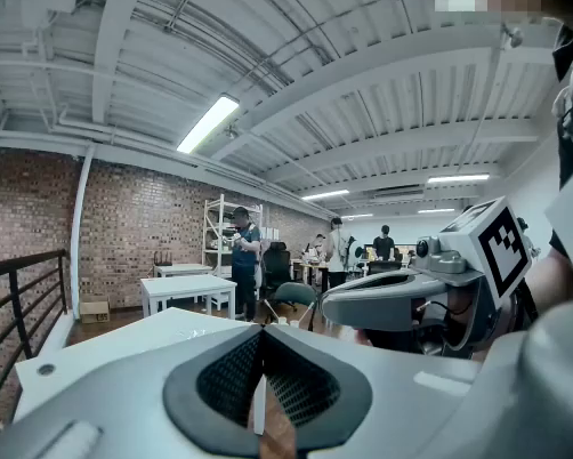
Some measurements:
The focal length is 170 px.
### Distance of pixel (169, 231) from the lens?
8.4 feet or so.

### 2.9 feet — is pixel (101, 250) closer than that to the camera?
No.

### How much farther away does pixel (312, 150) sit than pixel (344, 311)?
by 9.9 feet

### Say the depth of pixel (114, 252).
It's about 5.9 feet away.

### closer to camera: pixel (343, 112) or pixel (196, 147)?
pixel (343, 112)

